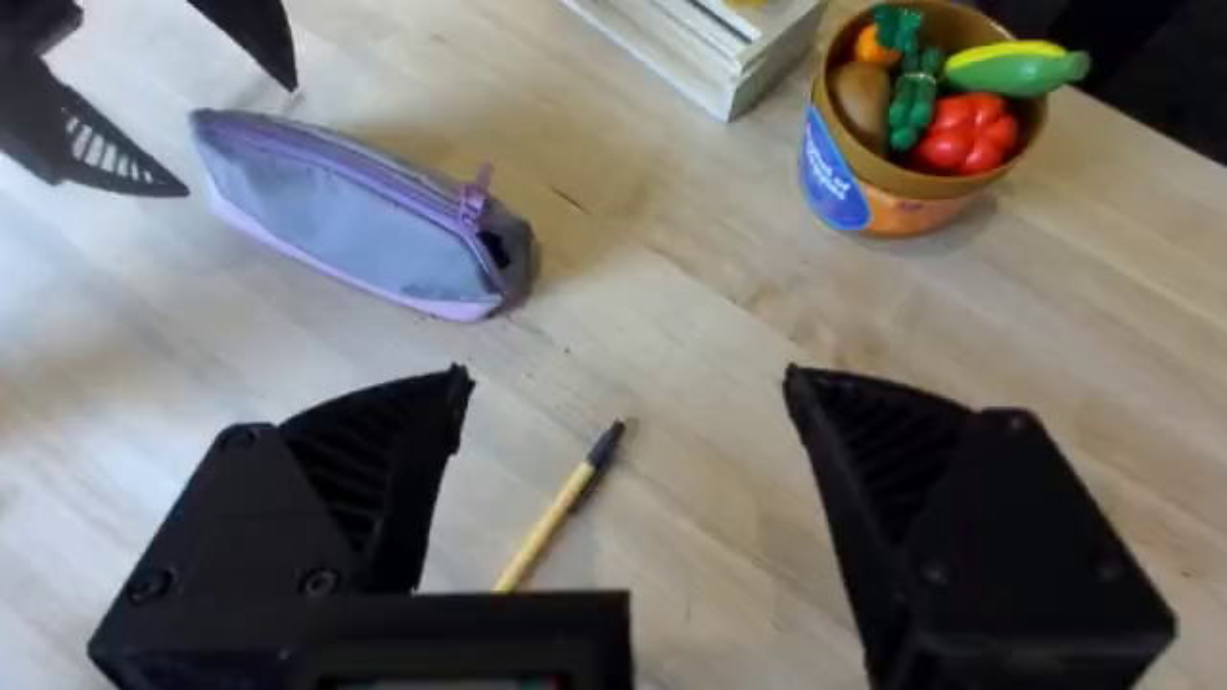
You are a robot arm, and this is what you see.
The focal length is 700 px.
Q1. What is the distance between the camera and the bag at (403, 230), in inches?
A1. 16.0 inches.

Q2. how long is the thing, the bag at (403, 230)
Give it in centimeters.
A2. My estimate is 21.1 centimeters.

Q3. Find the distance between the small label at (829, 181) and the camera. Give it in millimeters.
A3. Roughly 460 millimeters from the viewpoint.

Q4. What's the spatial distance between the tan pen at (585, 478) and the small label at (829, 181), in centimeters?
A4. I get 24.8 centimeters.

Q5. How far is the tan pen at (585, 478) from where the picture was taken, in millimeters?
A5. I'd estimate 424 millimeters.

